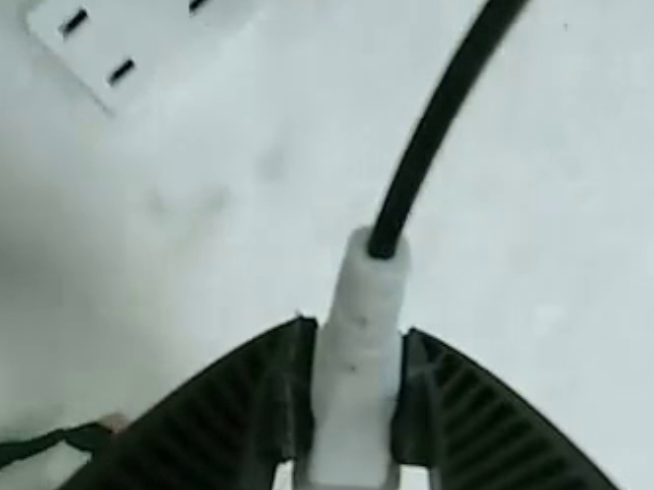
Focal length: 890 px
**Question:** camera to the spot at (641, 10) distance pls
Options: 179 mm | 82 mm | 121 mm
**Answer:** 179 mm

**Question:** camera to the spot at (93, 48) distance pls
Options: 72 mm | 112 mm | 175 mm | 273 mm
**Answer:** 175 mm

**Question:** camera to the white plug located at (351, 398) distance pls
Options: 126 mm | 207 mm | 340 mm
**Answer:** 126 mm

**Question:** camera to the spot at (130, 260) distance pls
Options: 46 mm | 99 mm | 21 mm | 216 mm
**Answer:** 216 mm

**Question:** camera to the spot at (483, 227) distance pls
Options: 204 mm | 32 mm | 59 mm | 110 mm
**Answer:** 204 mm

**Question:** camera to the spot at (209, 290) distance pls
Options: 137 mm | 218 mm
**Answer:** 218 mm

